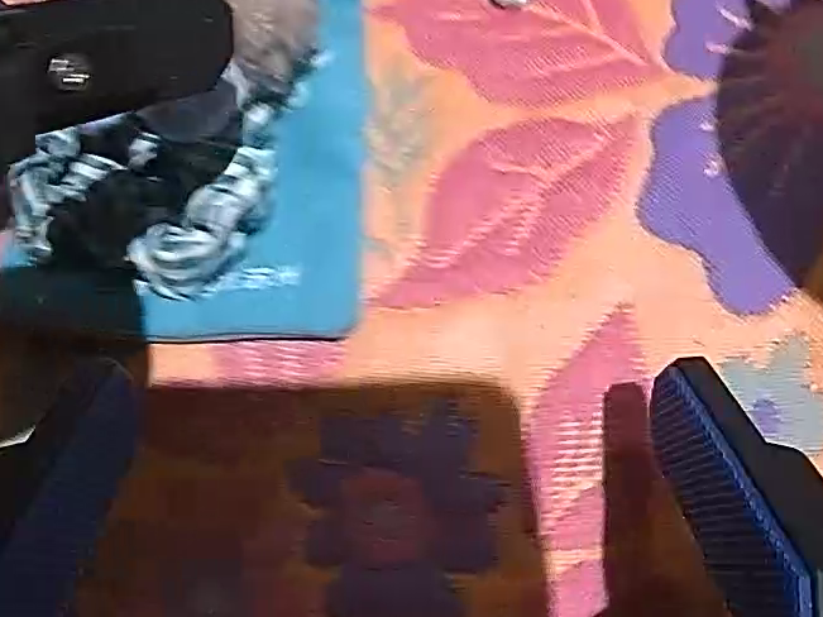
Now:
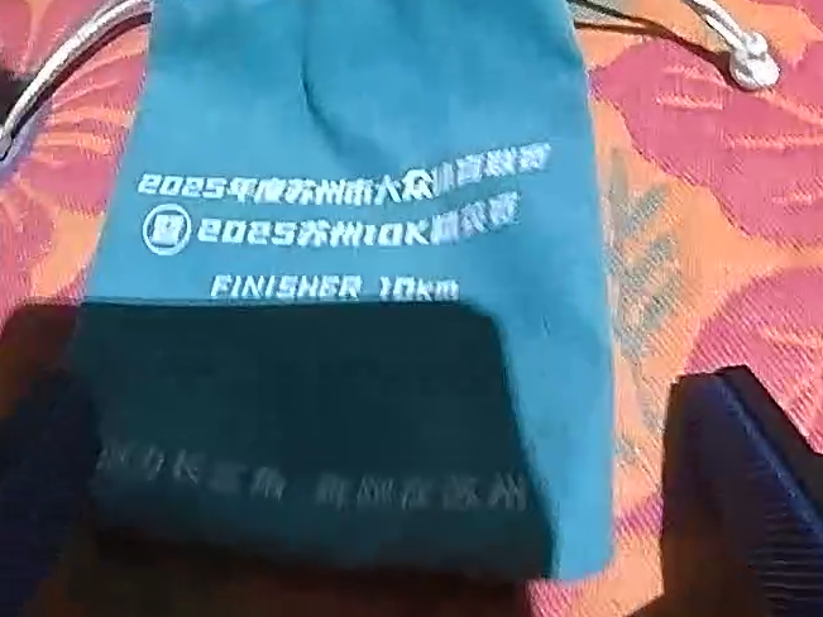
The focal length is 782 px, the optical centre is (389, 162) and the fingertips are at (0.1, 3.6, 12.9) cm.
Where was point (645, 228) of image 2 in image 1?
[412, 102]
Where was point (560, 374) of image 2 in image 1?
[329, 200]
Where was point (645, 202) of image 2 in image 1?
[414, 85]
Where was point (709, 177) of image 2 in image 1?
[466, 65]
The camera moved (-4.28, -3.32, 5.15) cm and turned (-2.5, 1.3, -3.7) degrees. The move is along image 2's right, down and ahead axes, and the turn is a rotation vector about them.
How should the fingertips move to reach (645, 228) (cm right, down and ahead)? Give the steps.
In image 1: (412, 102)
Lens distortion: small
With the camera's turn undone = (412, 102) rotated by (2.5, -1.3, 3.7) degrees = (399, 69)
Shift in x = 399 − 645 = -246 px
Pixels from centre = 399 − 389 = 10 px
Depth = (focal length × move right − pixels from centre × move ahead) ÷ shift = (782 × (-4.28) − 10 × 5.15) ÷ (-246) = (-3346.96 − 51.5) ÷ (-246) = -3398.46 ÷ (-246) = 13.8 cm
Right of the camera ≈ 4.7 cm
Down from the camera ≈ 1.2 cm
Offset = (right, down, depth) − fingertips = (4.7, 1.2, 13.8) − (0.1, 3.6, 12.9) = (4.6, -2.4, 0.9) cm
Would the fingertips close on that exact spot? no
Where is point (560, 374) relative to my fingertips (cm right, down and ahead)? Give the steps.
In image 1: (329, 200)
Lens distortion: small
With the camera's turn undone = (329, 200) rotated by (2.5, -1.3, 3.7) degrees = (310, 161)
Shift in x = 310 − 560 = -250 px
Pixels from centre = 310 − 389 = -79 px
Depth = (focal length × move right − pixels from centre × move ahead) ÷ shift = (782 × (-4.28) − (-79) × 5.15) ÷ (-250) = (-3346.96 − (-406.85)) ÷ (-250) = -2940.11 ÷ (-250) = 11.8 cm
Right of the camera ≈ 2.7 cm
Down from the camera ≈ 3.3 cm
Offset = (right, down, depth) − fingertips = (2.7, 3.3, 11.8) − (0.1, 3.6, 12.9) = (2.6, -0.3, -1.1) cm
Would the fingertips close on that exact spot? maybe
